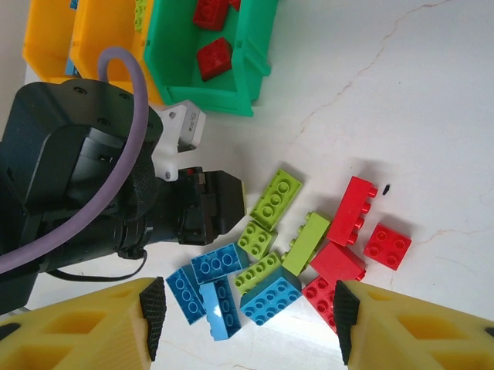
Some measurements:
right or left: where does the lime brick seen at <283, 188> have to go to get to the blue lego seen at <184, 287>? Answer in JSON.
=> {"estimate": "left"}
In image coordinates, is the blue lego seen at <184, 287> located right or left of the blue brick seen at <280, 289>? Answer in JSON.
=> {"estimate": "left"}
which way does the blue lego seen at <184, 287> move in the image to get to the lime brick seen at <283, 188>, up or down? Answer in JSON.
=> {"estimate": "up"}
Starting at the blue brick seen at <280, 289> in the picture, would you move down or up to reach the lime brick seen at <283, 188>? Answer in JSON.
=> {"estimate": "up"}
